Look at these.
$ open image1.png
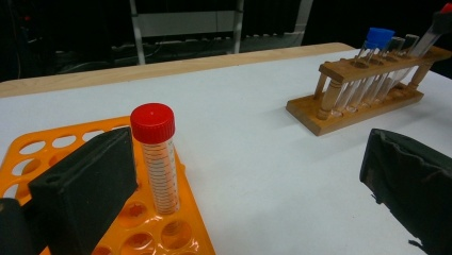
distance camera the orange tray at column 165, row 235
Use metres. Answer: around 0.141 meters
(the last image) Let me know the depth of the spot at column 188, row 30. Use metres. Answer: around 1.709 meters
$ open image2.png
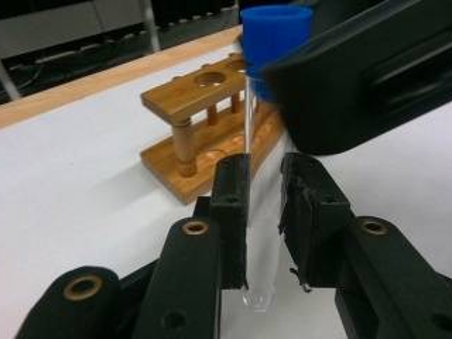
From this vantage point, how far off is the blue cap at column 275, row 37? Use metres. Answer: around 0.063 meters
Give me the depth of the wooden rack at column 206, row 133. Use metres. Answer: around 0.287 meters
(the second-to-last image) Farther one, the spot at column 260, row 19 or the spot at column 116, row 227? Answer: the spot at column 260, row 19
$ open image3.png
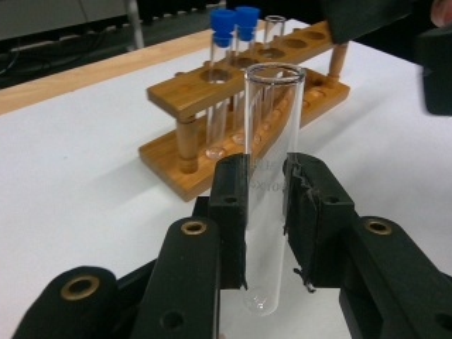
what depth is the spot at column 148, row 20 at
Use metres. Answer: around 2.188 meters
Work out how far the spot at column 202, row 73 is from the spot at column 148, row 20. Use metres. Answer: around 2.267 meters
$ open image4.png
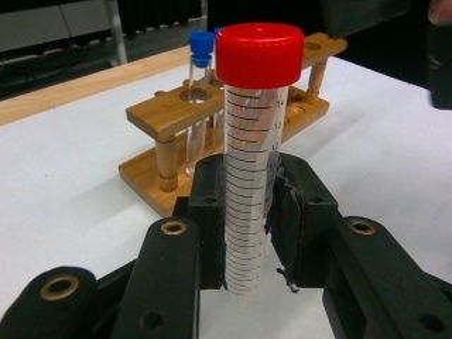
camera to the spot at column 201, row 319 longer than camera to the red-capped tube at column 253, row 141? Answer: yes
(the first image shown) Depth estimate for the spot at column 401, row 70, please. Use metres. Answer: around 0.320 meters
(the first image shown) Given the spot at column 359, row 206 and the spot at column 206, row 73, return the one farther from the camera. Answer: the spot at column 206, row 73
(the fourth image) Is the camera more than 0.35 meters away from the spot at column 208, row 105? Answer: no
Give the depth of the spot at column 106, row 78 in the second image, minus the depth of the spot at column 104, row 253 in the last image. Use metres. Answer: 0.234 meters
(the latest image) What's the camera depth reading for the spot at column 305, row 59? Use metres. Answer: around 0.279 meters
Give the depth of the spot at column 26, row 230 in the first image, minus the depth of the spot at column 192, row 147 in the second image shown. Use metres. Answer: -0.182 meters
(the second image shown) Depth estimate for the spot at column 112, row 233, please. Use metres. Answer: around 0.229 meters
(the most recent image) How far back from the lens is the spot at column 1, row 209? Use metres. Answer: around 0.240 meters
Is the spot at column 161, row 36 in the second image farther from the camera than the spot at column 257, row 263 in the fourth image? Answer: yes
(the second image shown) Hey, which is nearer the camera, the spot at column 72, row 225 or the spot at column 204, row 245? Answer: the spot at column 204, row 245
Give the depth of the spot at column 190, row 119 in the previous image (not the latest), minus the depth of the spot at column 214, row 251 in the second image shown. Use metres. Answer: 0.148 meters
